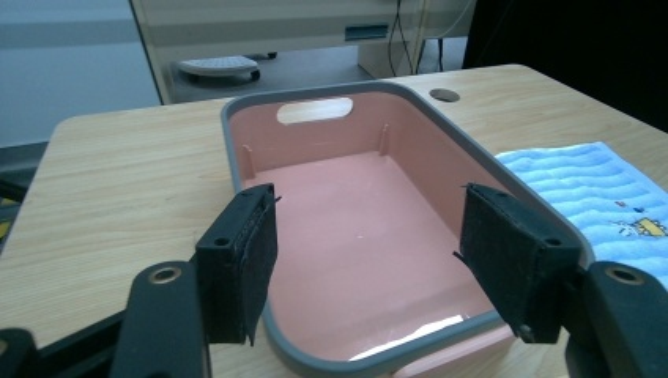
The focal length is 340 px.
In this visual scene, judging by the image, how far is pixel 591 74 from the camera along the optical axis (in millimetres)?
1114

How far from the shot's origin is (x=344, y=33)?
1481 millimetres

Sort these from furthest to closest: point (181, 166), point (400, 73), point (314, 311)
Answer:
point (400, 73)
point (181, 166)
point (314, 311)

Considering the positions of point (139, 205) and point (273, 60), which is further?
point (273, 60)

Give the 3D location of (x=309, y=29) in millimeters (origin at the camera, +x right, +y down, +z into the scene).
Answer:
(-103, -667, 1419)

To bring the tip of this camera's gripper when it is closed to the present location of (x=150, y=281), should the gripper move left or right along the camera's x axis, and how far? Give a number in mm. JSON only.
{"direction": "left", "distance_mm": 44}

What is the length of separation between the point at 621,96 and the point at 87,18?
169.9 centimetres

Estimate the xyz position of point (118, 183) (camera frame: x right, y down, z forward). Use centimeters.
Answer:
(-22.5, -0.6, 35.5)

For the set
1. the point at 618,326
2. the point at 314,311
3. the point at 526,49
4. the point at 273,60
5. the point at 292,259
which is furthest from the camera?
the point at 273,60

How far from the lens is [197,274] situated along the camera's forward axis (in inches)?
2.69

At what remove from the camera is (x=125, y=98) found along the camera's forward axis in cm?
127.9

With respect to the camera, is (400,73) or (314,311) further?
(400,73)

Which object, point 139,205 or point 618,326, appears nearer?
point 618,326

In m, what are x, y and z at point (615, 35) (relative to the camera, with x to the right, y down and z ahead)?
(0.846, -0.464, 1.023)

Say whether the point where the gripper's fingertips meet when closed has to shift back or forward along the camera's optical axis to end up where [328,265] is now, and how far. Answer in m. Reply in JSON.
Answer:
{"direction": "forward", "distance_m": 0.174}

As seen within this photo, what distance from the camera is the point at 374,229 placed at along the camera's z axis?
0.321m

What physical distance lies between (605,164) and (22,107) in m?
1.600

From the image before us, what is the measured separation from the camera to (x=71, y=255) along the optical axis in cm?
28.4

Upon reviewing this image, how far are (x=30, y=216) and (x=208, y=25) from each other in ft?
3.816

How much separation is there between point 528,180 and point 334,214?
0.698 ft

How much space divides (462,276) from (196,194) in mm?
264

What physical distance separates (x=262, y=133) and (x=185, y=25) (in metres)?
1.143

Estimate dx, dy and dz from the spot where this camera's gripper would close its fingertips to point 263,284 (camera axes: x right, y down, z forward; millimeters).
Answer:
(-27, 17, -27)

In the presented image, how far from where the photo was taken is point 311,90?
1.129 feet

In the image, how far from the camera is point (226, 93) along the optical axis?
1.765 metres

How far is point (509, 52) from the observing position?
136.7 centimetres

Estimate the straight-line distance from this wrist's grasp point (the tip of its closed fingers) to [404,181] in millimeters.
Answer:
269
